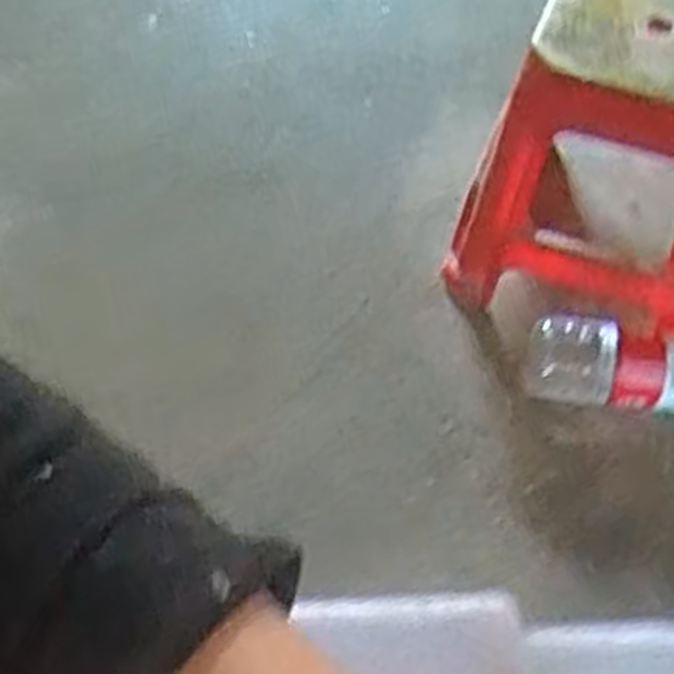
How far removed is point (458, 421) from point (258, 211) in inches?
16.47

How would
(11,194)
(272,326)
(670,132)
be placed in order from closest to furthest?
1. (670,132)
2. (272,326)
3. (11,194)

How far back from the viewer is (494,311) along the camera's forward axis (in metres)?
1.380

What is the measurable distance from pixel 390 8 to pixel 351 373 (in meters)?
0.721

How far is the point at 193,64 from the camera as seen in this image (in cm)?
169.0

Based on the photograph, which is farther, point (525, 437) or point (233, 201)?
point (233, 201)

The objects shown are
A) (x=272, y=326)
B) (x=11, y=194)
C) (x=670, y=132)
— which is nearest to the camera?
(x=670, y=132)

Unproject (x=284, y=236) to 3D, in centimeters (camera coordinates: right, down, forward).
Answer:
(-6.8, -13.0, 146.1)

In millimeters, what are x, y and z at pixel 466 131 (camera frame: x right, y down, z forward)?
(182, -289, 1571)

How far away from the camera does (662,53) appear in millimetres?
1184

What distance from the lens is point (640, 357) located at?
1245mm

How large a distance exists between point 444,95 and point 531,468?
624mm

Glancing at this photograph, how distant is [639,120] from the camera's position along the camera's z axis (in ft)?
3.932

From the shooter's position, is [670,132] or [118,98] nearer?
[670,132]

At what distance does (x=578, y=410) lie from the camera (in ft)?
4.099

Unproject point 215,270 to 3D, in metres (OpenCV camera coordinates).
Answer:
(-0.154, -0.084, 1.422)

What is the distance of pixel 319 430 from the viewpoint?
1274 millimetres

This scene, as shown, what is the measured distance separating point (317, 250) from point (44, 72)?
20.48 inches

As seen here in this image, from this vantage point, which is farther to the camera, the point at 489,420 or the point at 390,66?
the point at 390,66

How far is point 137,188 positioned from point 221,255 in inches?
5.84

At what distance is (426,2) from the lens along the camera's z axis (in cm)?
178.8

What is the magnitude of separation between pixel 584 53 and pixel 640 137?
12.1 centimetres

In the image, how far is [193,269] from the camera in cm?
142.2
